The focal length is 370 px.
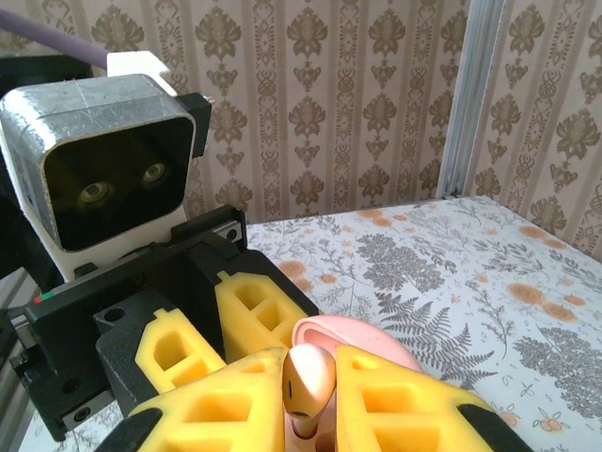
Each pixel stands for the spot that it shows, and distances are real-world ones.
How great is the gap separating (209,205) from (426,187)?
0.462 meters

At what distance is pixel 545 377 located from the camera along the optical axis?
1.157 ft

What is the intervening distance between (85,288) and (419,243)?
0.517m

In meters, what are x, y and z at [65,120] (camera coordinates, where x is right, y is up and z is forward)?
(-0.055, 0.024, 0.084)

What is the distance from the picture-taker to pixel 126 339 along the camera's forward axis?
4.28 inches

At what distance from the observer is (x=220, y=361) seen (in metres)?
0.111

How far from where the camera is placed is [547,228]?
606mm

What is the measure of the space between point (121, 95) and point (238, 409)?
0.269 ft

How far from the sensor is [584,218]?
21.34 inches

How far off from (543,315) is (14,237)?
503 mm

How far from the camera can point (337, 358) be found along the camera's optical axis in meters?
0.083

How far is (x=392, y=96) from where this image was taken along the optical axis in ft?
2.239

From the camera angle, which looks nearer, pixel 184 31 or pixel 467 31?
pixel 184 31

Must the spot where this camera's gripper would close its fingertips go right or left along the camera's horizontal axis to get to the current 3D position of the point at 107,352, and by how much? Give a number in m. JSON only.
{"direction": "left", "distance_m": 0.058}

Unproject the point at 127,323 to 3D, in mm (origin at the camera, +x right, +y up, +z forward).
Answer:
(-55, -30, 113)

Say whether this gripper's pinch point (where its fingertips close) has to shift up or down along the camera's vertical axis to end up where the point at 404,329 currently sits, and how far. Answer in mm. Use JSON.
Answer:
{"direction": "down", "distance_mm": 80}

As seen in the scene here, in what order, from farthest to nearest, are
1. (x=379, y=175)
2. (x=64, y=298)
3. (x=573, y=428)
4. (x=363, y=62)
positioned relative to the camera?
(x=379, y=175), (x=363, y=62), (x=573, y=428), (x=64, y=298)

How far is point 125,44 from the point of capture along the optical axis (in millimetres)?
530

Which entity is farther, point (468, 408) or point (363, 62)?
point (363, 62)

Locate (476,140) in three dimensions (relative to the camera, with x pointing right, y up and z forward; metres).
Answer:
(0.348, 0.171, 0.737)

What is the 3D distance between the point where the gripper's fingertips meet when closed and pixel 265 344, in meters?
0.032

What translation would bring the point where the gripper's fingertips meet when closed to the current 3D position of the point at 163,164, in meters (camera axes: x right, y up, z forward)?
(-0.043, 0.054, 0.015)

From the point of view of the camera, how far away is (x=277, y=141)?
0.660m

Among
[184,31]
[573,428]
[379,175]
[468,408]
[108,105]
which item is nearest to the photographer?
[468,408]

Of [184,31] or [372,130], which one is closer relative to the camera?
[184,31]

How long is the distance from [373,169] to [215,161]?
31.1cm

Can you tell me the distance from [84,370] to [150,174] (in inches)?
2.96
